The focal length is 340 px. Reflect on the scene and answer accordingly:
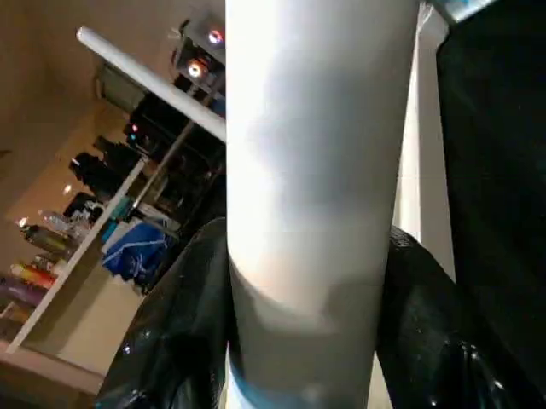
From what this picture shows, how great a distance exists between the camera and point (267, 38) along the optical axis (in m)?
0.060

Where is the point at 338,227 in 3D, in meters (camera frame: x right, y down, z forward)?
(0.013, 0.004, 0.068)

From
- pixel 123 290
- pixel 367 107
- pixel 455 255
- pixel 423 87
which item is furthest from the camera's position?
pixel 123 290

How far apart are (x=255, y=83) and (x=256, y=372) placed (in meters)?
0.068

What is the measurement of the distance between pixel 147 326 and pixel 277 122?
0.045 metres

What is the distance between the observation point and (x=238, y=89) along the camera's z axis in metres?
0.068

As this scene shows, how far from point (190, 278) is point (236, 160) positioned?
0.028m

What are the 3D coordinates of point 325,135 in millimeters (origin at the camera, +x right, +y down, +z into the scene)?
(9, -14, 62)

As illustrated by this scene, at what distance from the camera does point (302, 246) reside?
0.069 m

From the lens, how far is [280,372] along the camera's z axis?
81mm

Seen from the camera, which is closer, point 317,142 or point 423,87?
point 317,142

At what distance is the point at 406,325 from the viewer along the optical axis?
0.073 m

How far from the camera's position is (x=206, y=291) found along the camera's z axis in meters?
0.071

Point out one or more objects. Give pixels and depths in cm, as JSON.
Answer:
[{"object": "leg", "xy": [316, 170], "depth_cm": 6.4}]

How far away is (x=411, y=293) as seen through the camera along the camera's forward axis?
0.241 feet

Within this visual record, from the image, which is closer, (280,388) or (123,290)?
(280,388)

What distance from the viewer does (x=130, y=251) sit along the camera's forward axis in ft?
4.922

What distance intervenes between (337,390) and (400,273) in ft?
0.111
